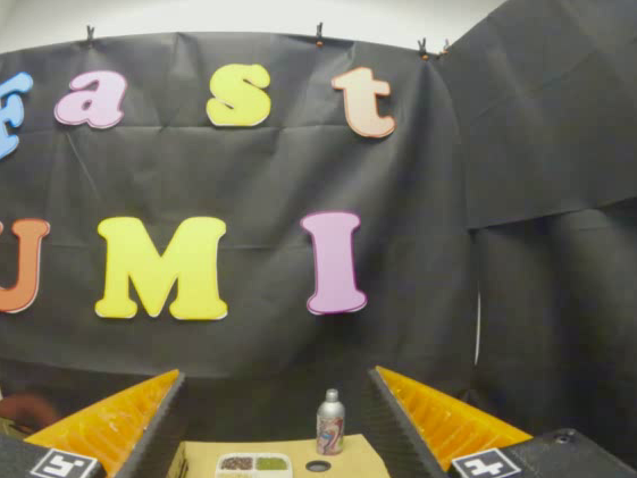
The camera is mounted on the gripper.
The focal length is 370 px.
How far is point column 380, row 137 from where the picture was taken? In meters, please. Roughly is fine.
approximately 1.06 m

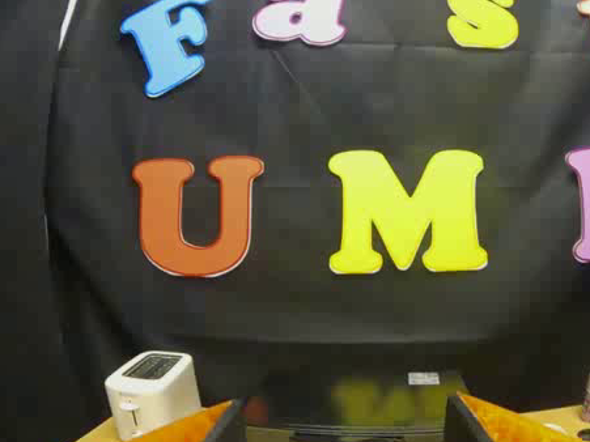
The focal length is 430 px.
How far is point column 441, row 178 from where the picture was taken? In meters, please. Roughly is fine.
approximately 0.83 m

